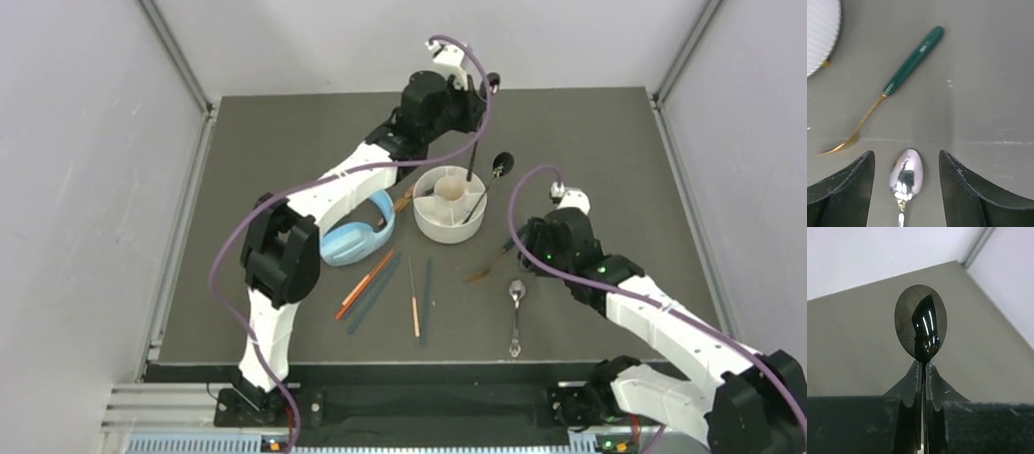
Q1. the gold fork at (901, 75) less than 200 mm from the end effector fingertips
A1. Yes

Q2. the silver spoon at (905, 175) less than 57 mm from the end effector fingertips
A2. No

